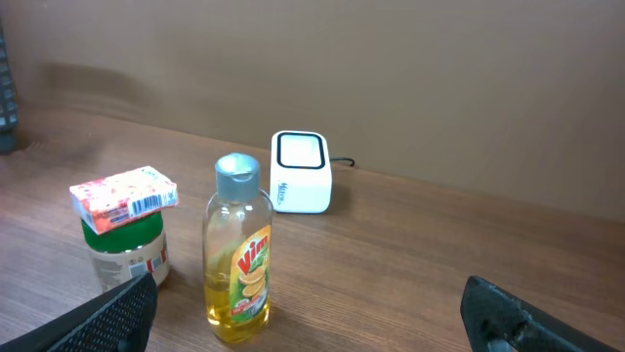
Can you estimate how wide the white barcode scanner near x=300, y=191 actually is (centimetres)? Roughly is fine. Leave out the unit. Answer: 9
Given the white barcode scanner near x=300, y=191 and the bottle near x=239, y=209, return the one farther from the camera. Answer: white barcode scanner
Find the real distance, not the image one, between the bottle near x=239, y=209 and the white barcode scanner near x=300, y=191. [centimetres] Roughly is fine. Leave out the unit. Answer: 23
